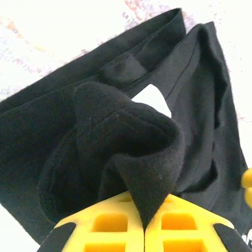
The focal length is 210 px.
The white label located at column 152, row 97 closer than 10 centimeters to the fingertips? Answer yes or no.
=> Yes
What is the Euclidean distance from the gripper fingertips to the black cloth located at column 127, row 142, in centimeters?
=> 2.8
